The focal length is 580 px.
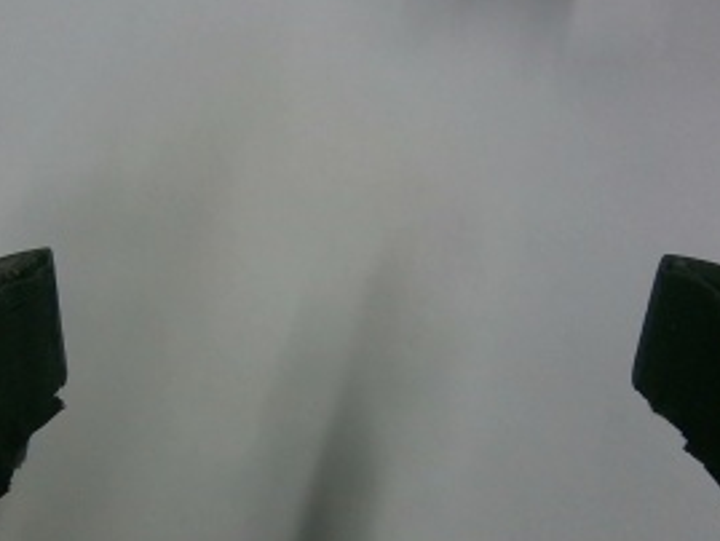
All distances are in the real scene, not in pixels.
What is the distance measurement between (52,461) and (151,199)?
83 millimetres

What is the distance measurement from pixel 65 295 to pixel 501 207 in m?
0.145

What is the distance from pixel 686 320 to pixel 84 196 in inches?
6.55

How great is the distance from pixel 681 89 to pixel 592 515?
16.4 cm

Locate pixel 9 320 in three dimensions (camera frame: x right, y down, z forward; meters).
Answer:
(-0.044, 0.006, 0.069)

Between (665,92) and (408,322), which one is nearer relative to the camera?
(408,322)

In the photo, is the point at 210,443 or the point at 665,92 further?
the point at 665,92

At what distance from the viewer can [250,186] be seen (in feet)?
0.626

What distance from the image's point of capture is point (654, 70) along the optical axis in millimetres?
238

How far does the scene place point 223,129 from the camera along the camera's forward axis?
7.75 inches

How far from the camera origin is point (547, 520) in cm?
17.1

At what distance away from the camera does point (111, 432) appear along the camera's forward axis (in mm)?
156

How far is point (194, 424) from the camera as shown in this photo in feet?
0.530

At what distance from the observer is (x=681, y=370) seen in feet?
0.283

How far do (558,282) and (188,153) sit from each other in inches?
5.11

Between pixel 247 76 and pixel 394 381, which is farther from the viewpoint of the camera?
pixel 247 76

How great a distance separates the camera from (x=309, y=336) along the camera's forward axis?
6.95 inches

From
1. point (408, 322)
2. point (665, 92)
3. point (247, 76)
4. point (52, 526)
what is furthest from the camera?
point (665, 92)

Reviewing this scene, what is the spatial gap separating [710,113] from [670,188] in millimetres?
42

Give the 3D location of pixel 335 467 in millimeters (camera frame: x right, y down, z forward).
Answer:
(-7, 55, 165)

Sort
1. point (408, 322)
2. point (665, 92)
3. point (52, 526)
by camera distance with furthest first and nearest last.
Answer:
1. point (665, 92)
2. point (408, 322)
3. point (52, 526)

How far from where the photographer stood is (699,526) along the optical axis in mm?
178

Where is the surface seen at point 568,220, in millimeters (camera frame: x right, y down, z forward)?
(70, -17, 207)
